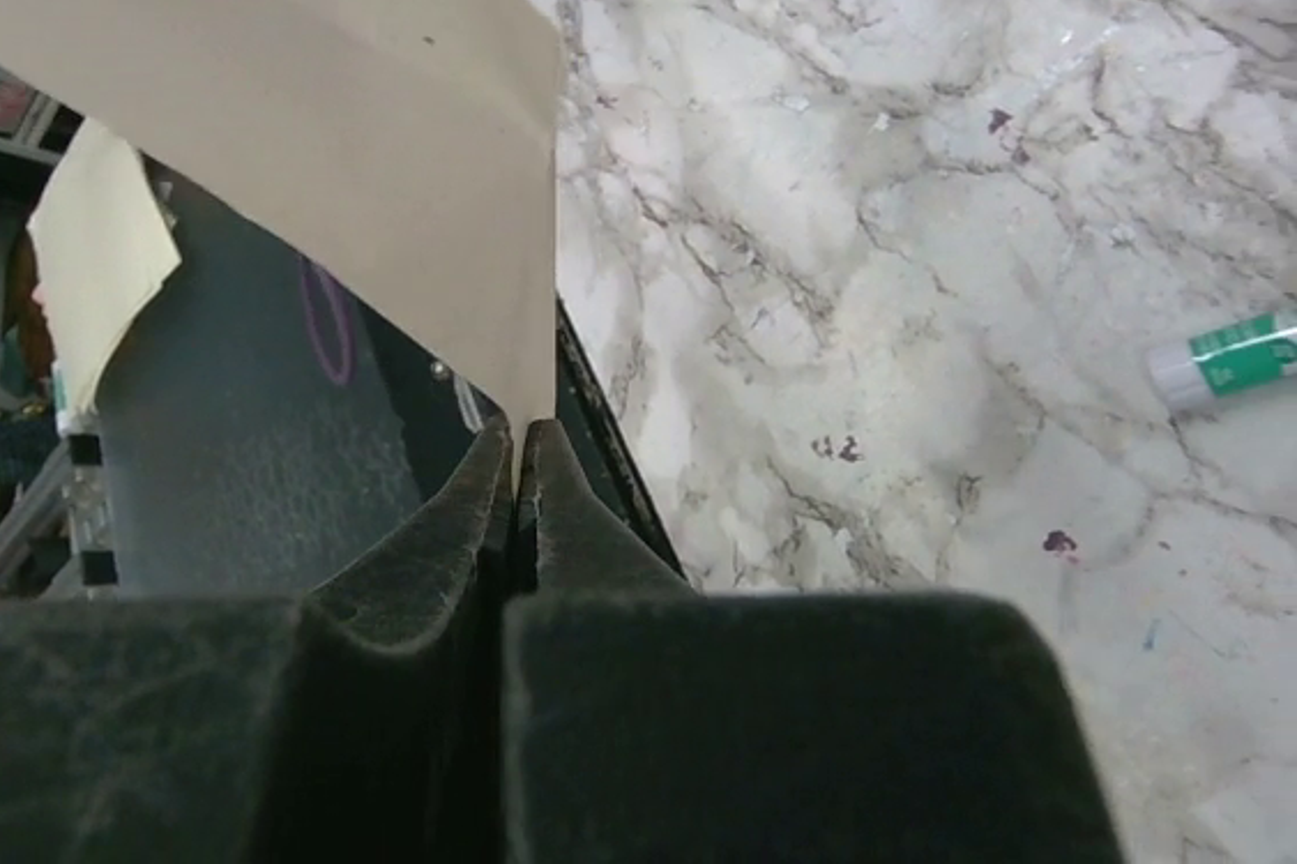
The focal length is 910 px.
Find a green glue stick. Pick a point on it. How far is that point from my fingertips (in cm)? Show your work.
Where the fingertips would meet: pixel (531, 436), depth: about 14.9 cm
Green glue stick: pixel (1233, 358), depth: about 26.1 cm
Ahead = object depth - fingertip depth = 26.1 - 14.9 = 11.2 cm
Right of the fingertips: about 20.1 cm
Down from the fingertips: about -0.8 cm
Total distance = sqrt(ahead^2 + right^2 + down^2) = sqrt(11.2^2 + 20.1^2 + (-0.8)^2) = 23.0 cm
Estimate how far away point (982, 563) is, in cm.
31.5
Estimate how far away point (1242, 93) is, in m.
0.285
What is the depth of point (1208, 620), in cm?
26.9
